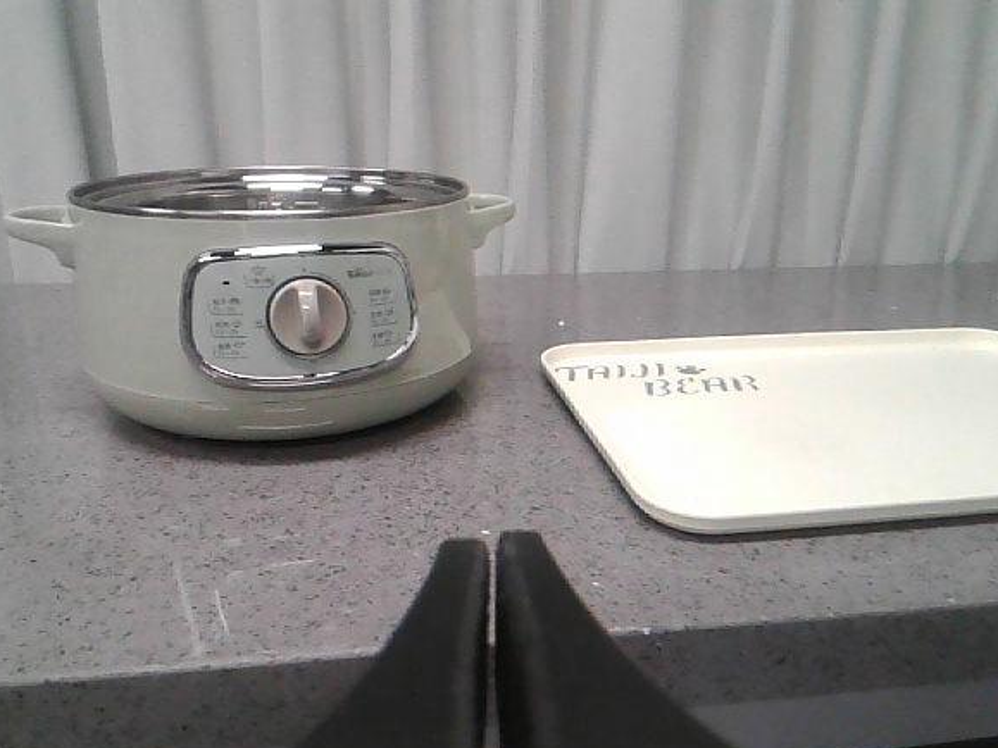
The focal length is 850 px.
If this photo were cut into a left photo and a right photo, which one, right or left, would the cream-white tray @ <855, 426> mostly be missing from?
left
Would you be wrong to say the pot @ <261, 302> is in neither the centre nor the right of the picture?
no
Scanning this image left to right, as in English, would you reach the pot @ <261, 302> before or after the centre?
before
